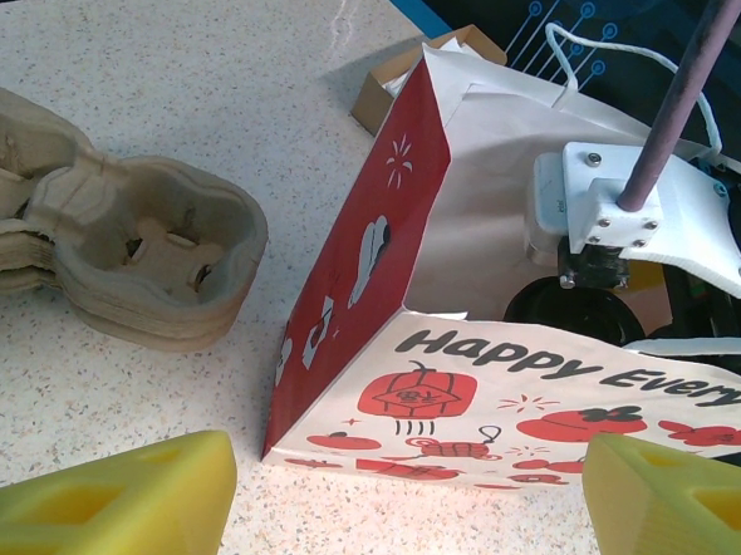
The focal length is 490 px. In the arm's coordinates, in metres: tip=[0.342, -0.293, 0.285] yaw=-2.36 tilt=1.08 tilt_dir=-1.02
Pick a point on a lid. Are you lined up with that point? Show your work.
Lid: at (578, 310)
Going straight down, the gripper lands at: (239, 543)
Offset right in the image: about 0.145 m
Offset up in the image: about 0.110 m
Image right, in the arm's axes = (cos(yaw), sin(yaw)) = (cos(-2.36), sin(-2.36)) = (-0.710, -0.704)
Image up, in the arm's axes = (-sin(yaw), cos(yaw)) = (0.704, -0.710)
Move = offset right * image right + offset up * image up = 0.145 * (-0.710, -0.704) + 0.110 * (0.704, -0.710) = (-0.026, -0.180) m
Goal = tip + move = (0.342, -0.293) + (-0.026, -0.180) = (0.316, -0.473) m
Length of the move = sqrt((-0.026)^2 + (-0.180)^2) = 0.182 m
Lined up (within 0.02 m)? 0.182 >= 0.02, so no
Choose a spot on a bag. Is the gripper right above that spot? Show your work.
Bag: at (503, 392)
Going straight down, the gripper lands at: (239, 543)
Offset right in the image: about 0.062 m
Offset up in the image: about 0.040 m
Image right, in the arm's axes = (cos(yaw), sin(yaw)) = (cos(-2.36), sin(-2.36)) = (-0.710, -0.704)
Image up, in the arm's axes = (-sin(yaw), cos(yaw)) = (0.704, -0.710)
Move = offset right * image right + offset up * image up = 0.062 * (-0.710, -0.704) + 0.040 * (0.704, -0.710) = (-0.016, -0.072) m
Goal = tip + move = (0.342, -0.293) + (-0.016, -0.072) = (0.326, -0.365) m
Length of the move = sqrt((-0.016)^2 + (-0.072)^2) = 0.074 m
Lined up (within 0.02 m)? 0.074 >= 0.02, so no
